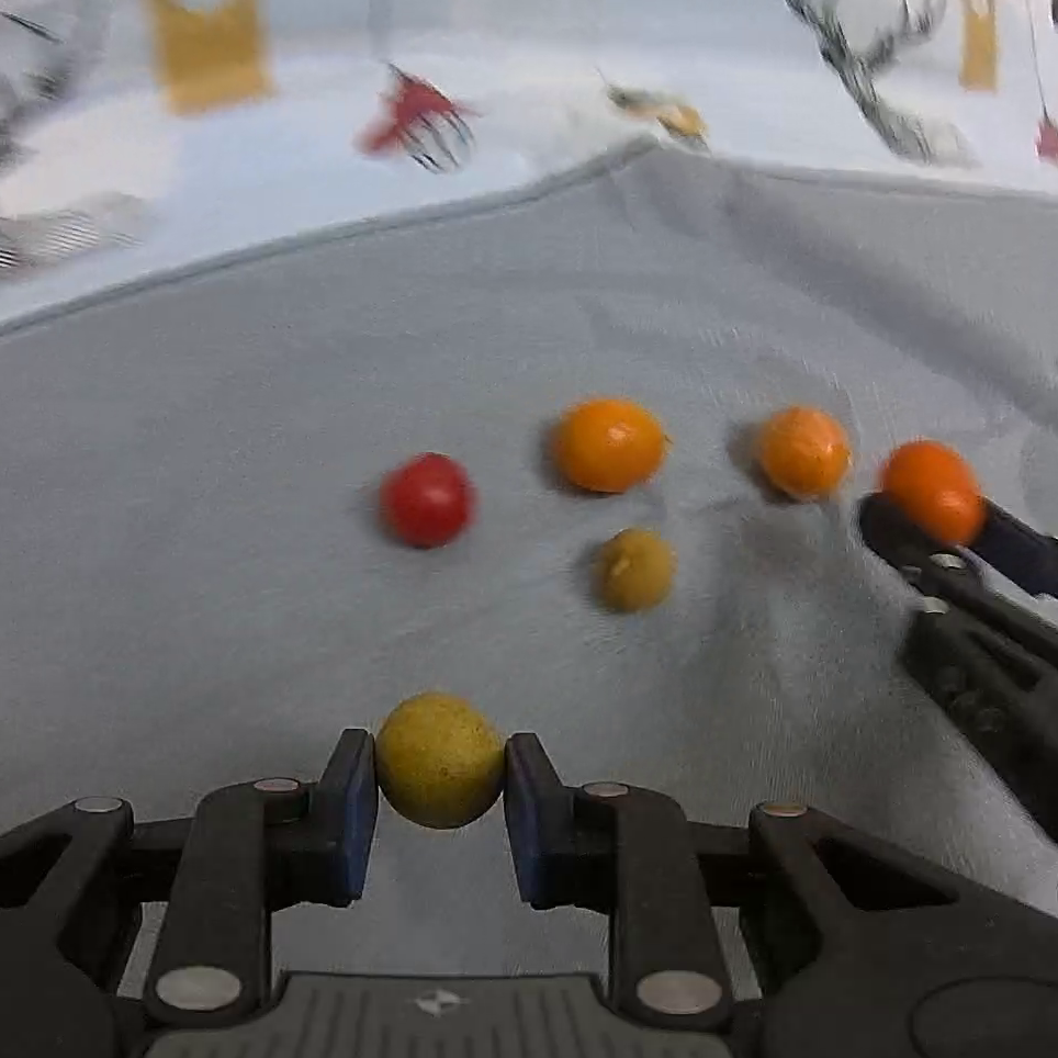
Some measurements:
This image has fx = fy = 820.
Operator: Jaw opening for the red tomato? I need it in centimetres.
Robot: 3.0
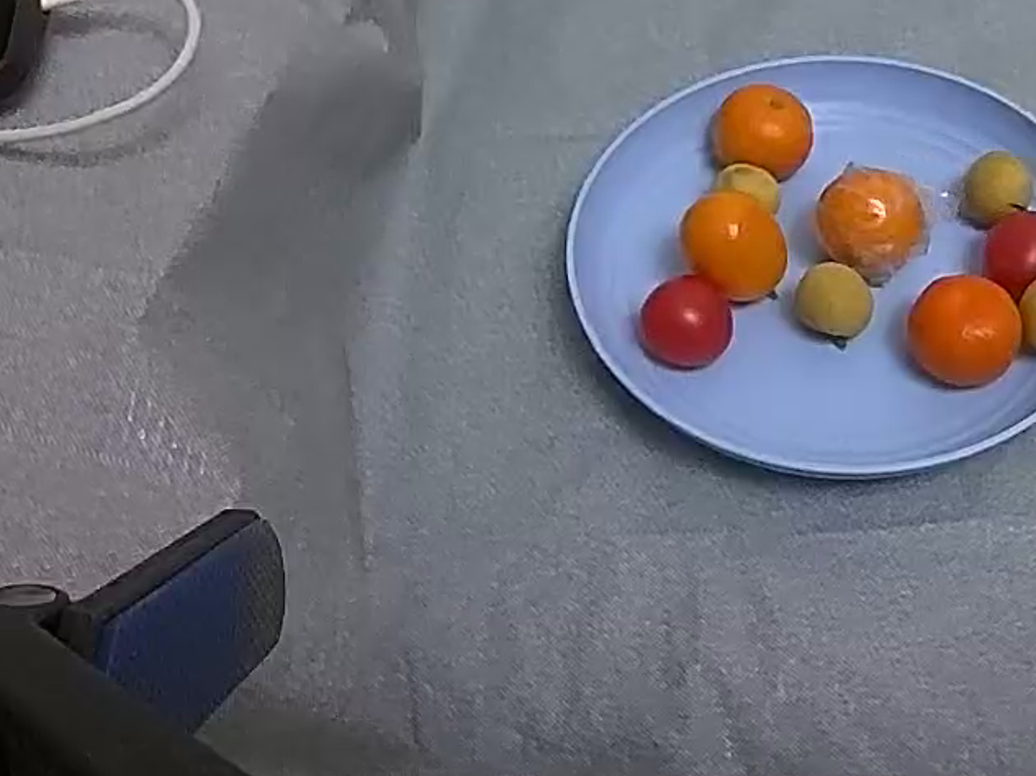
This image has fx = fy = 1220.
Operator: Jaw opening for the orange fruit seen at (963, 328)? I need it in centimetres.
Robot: 3.8
